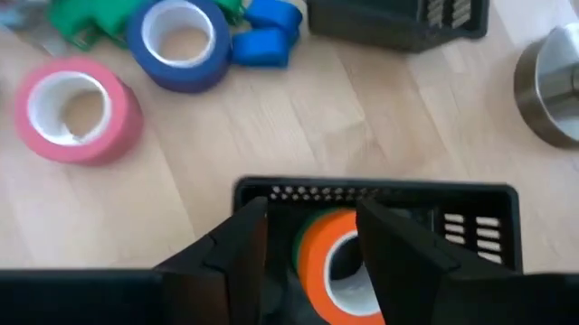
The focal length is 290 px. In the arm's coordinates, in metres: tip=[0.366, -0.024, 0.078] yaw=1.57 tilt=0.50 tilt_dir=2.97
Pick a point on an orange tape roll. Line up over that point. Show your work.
Orange tape roll: at (327, 262)
Going straight down, the gripper lands at: (292, 208)
Offset right in the image: about 0.011 m
Offset up in the image: about -0.025 m
Image right, in the arm's axes = (cos(yaw), sin(yaw)) = (cos(1.57), sin(1.57)) = (0.001, 1.000)
Image up, in the arm's axes = (-sin(yaw), cos(yaw)) = (-1.000, 0.001)
Move = offset right * image right + offset up * image up = 0.011 * (0.001, 1.000) + (-0.025) * (-1.000, 0.001) = (0.025, 0.011) m
Goal = tip + move = (0.366, -0.024) + (0.025, 0.011) = (0.391, -0.013) m
Length of the move = sqrt(0.025^2 + 0.011^2) = 0.027 m
Lined up already (within 0.02 m)? 0.027 >= 0.02, so no
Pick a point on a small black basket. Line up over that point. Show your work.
Small black basket: at (470, 221)
Going straight down, the gripper lands at: (292, 208)
Offset right in the image: about 0.110 m
Offset up in the image: about -0.008 m
Image right, in the arm's axes = (cos(yaw), sin(yaw)) = (cos(1.57), sin(1.57)) = (0.001, 1.000)
Image up, in the arm's axes = (-sin(yaw), cos(yaw)) = (-1.000, 0.001)
Move = offset right * image right + offset up * image up = 0.110 * (0.001, 1.000) + (-0.008) * (-1.000, 0.001) = (0.008, 0.110) m
Goal = tip + move = (0.366, -0.024) + (0.008, 0.110) = (0.374, 0.086) m
Length of the move = sqrt(0.008^2 + 0.110^2) = 0.110 m
Lined up already (within 0.02 m)? 0.110 >= 0.02, so no
